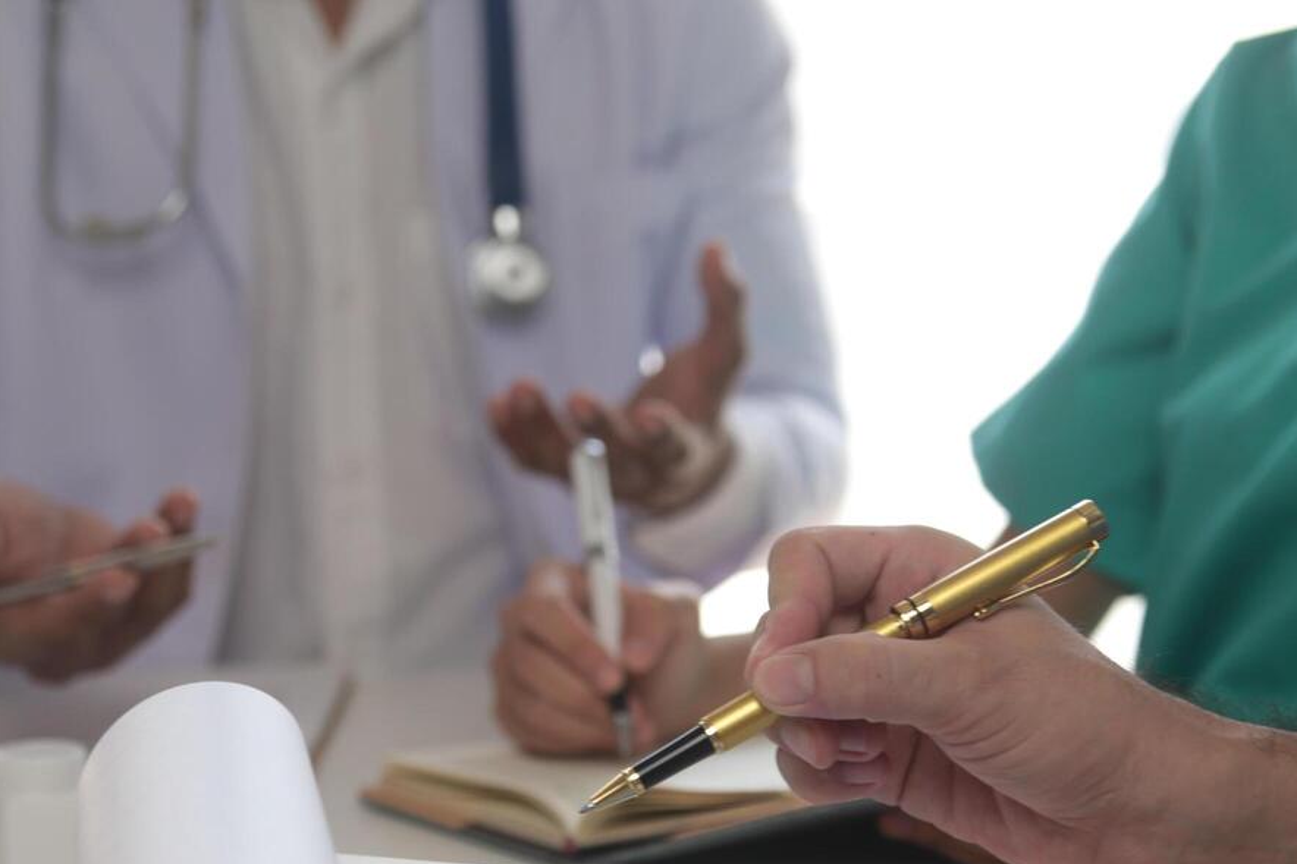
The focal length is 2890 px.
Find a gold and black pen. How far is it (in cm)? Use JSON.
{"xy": [903, 621], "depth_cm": 72.4}
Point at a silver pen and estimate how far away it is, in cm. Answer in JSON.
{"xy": [602, 569], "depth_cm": 98.8}
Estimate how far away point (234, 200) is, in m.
1.33
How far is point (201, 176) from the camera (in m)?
1.33
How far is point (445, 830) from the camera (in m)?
0.91
